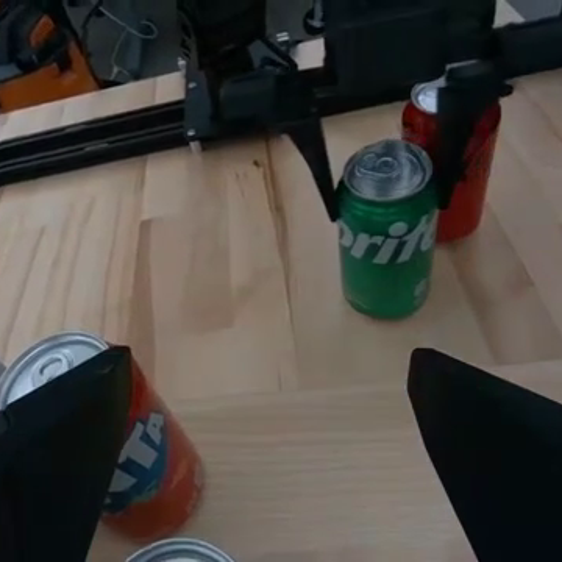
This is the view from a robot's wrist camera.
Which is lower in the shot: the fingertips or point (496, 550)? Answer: point (496, 550)
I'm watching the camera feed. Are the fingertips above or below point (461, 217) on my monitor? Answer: below
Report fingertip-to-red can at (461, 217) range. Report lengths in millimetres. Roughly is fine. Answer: around 346 mm
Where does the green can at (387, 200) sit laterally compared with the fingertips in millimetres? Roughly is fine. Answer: right: 84 mm
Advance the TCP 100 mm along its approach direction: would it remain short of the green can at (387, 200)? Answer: yes
